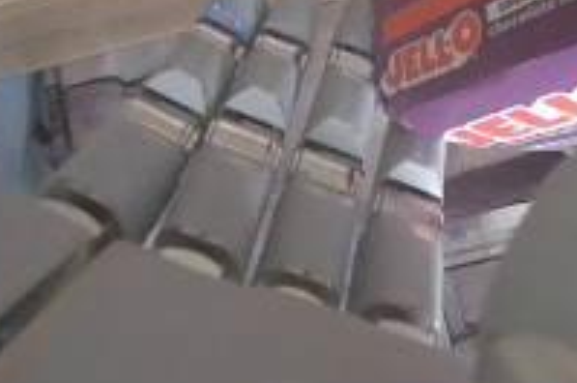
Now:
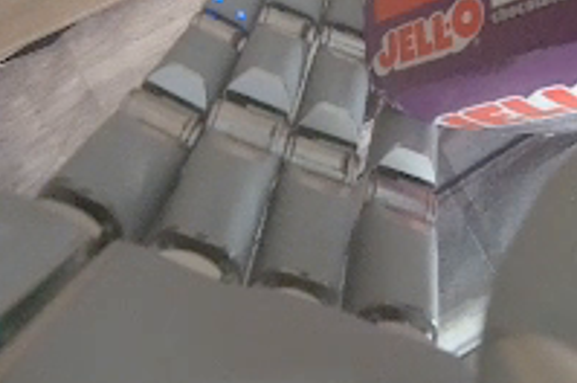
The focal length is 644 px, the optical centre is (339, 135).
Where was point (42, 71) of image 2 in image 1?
hidden
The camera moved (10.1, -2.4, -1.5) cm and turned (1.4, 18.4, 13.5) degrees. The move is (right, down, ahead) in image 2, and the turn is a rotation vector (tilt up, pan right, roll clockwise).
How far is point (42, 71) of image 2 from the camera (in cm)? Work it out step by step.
In image 1: hidden, so can't triangulate
Depth by eye: about 56.4 cm
